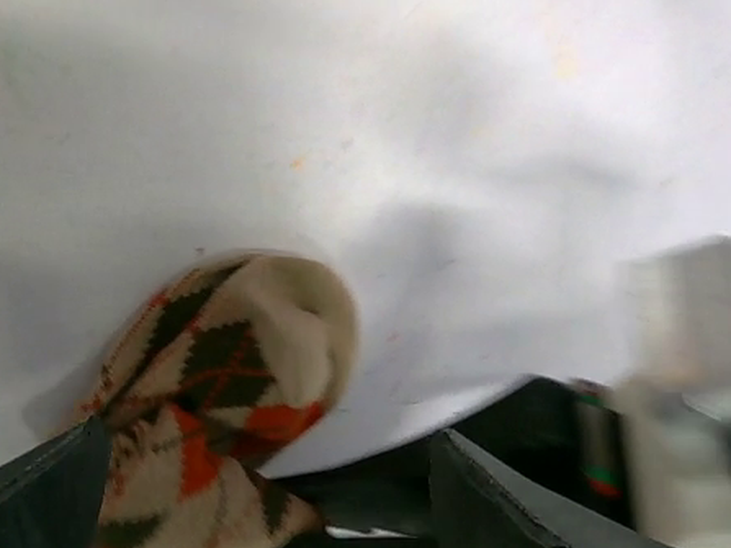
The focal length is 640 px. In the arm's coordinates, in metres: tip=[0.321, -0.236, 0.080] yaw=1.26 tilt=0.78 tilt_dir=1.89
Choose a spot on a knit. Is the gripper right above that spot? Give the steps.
Knit: at (236, 359)
Spot straight below the gripper: (156, 357)
Error right in the picture ≈ 0.023 m
Error up in the picture ≈ -0.005 m
Picture right, in the arm's axes = (cos(yaw), sin(yaw)) = (cos(1.26), sin(1.26)) = (0.306, 0.952)
Picture up, in the arm's axes = (-sin(yaw), cos(yaw)) = (-0.952, 0.306)
Move = error right · picture right + error up · picture up = 0.023 · (0.306, 0.952) + (-0.005) · (-0.952, 0.306) = (0.012, 0.020) m
Goal = tip + move = (0.321, -0.236) + (0.012, 0.020) = (0.333, -0.216) m
Distance to move = √(0.012² + 0.020²) = 0.023 m
Lined up (within 0.02 m)? 0.023 ≥ 0.02, so no
